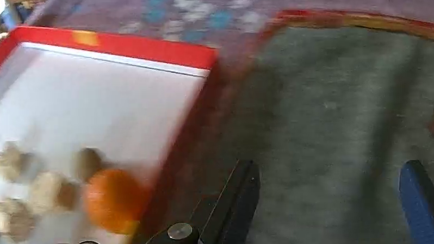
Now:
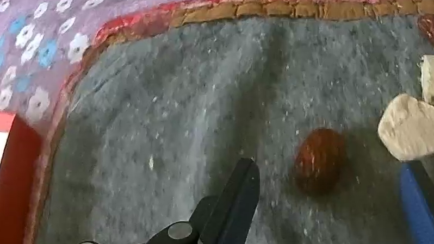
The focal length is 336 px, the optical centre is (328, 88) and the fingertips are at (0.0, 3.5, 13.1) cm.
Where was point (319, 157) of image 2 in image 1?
out of view
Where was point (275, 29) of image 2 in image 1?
[417, 43]
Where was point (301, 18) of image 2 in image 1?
[433, 40]
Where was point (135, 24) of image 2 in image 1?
[312, 17]
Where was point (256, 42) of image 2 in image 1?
[405, 48]
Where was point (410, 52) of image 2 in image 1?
out of view
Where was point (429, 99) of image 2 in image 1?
out of view
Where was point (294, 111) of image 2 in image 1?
[428, 93]
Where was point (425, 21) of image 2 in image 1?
out of view
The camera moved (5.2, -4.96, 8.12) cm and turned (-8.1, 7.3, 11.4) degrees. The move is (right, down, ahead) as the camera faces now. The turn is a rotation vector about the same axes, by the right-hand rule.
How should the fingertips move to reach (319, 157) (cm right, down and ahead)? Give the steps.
Match in image 1: out of view, so can't triangulate
Depth: about 12.5 cm
Right of the camera = (x - centre x) * depth / focal length = (319 - 328) * 12.5 / 336 = -0.3 cm
Down from the camera = (y - centre y) * depth / focal length = (157 - 88) * 12.5 / 336 = 2.6 cm
From the fingertips = (right, down, depth) - fingertips = (-0.3, 2.6, 12.5) - (0.0, 3.5, 13.1) = (-0.3, -0.9, -0.6) cm
Between the fingers? yes
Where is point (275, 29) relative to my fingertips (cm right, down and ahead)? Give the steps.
Match in image 1: (417, 43)
Lens distortion: small
Corrected for the turn = (417, 43) rotated by (8.1, -7.3, -11.4) degrees = (359, -18)
Disparity in x = 359 - 275 = 84 px
Pixels from centre = 359 - 328 = 31 px
Depth = (focal length * move right - pixels from centre * move ahead) / disparity = (336 * 5.2 - 31 * 8.12) / 84 = (1747.2 - 251.72) / 84 = 1495.48 / 84 = 17.8 cm
Right of the camera = (x - centre x) * depth / focal length = (275 - 328) * 17.8 / 336 = -2.8 cm
Down from the camera = (y - centre y) * depth / focal length = (29 - 88) * 17.8 / 336 = -3.1 cm
From the fingertips = (right, down, depth) - fingertips = (-2.8, -3.1, 17.8) - (0.0, 3.5, 13.1) = (-2.8, -6.6, 4.7) cm
Between the fingers? no
